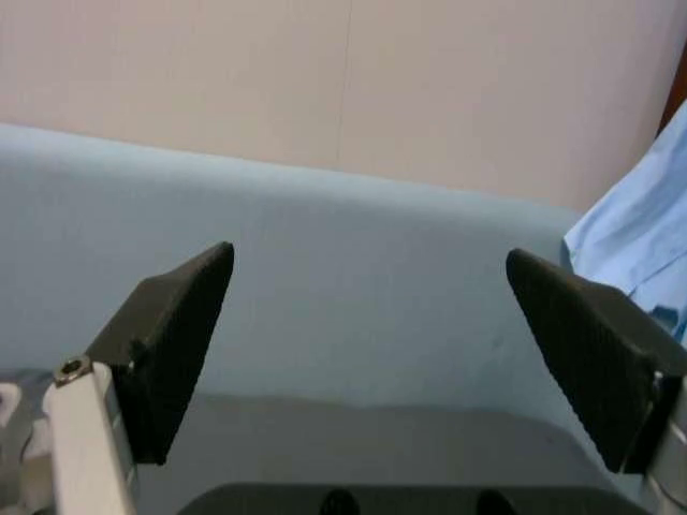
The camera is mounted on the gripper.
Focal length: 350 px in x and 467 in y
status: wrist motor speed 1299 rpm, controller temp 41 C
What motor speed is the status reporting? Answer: The wrist motor speed is 1299 rpm.
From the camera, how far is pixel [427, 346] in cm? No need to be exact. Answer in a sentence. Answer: As far as I can tell, pixel [427, 346] is 80 centimeters from the camera.
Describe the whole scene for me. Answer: The view looks out between two dark, wedge-shaped gripper fingers that are spread apart. Beyond them is a pale blue-grey surface with a pinkish-beige panel behind it. Some light blue fabric comes in from the right edge.
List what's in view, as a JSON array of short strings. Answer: ["two dark gripper fingers", "light blue fabric", "pale blue-grey surface", "pale pinkish-beige panel"]
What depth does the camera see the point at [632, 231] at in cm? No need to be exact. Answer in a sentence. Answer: Along the camera's viewing axis, the point at [632, 231] is 72 centimeters out.
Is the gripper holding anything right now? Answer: No, it's empty.
